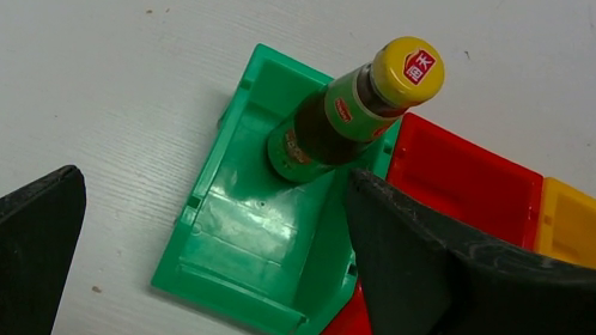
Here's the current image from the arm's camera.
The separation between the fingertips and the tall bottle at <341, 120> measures 13.6 cm.
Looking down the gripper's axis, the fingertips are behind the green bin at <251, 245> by 7.9 cm.
